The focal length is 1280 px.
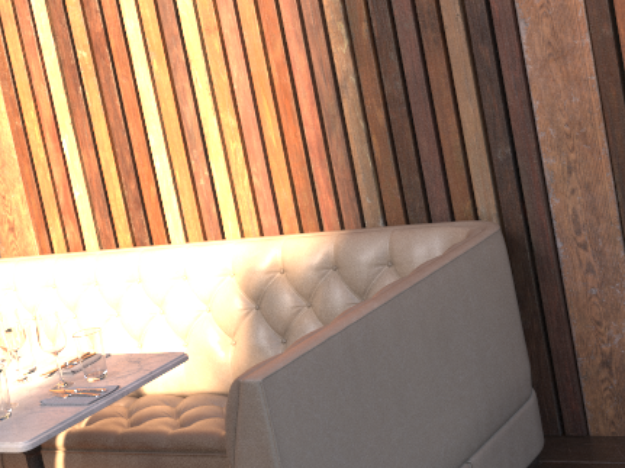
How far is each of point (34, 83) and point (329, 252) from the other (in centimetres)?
168

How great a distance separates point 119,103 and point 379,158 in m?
1.25

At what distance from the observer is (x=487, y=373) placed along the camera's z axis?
4.15 meters

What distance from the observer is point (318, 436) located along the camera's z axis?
10.9 ft

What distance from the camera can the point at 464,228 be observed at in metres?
4.50

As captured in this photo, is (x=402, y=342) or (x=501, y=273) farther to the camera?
(x=501, y=273)

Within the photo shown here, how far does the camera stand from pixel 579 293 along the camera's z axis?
179 inches

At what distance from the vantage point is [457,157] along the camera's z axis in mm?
4653

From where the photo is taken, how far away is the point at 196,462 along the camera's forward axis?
4.61m

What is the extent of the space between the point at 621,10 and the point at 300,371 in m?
1.77

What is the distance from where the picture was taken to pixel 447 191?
15.5 feet

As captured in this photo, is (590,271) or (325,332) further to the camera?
(590,271)

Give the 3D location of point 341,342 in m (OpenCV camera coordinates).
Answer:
(0.08, 0.29, 3.45)

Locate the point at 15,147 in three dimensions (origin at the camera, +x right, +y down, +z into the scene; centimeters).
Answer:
(-133, -39, 579)

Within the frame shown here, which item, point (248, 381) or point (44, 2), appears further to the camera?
point (44, 2)

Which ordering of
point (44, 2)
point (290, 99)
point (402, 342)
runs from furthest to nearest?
point (44, 2), point (290, 99), point (402, 342)

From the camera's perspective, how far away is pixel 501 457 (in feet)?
13.7

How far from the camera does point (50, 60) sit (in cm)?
556

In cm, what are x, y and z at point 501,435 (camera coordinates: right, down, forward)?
(62, 66, 421)

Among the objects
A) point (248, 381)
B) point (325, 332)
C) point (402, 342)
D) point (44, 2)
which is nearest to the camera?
point (248, 381)

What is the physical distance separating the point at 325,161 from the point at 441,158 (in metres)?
0.49

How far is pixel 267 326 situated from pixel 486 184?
1.02 metres

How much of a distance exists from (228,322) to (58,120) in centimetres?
128
